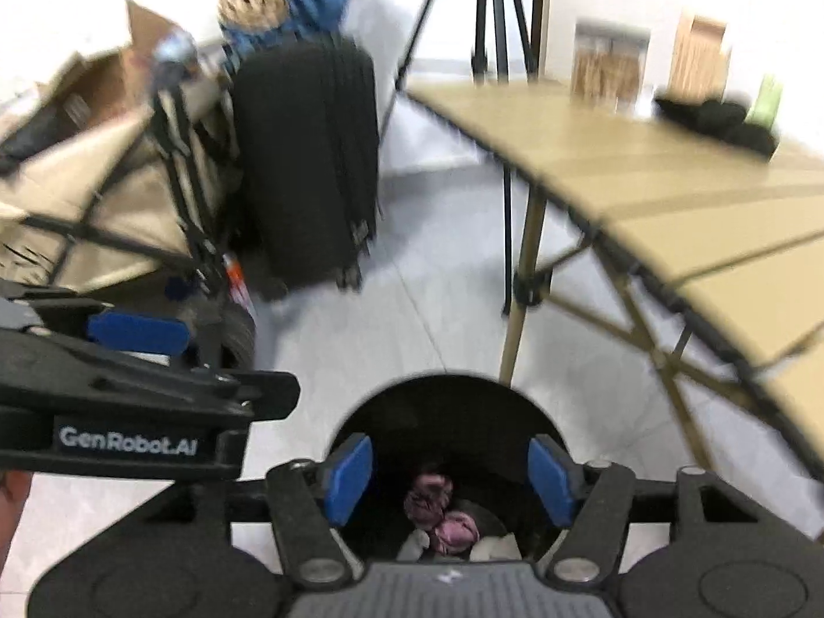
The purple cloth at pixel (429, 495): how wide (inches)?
2.1 in.
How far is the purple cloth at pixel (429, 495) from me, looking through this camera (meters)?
0.543 m.
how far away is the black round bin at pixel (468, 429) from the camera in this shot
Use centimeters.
48.7 cm.
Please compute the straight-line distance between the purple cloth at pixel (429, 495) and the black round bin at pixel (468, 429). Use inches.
5.0 in.
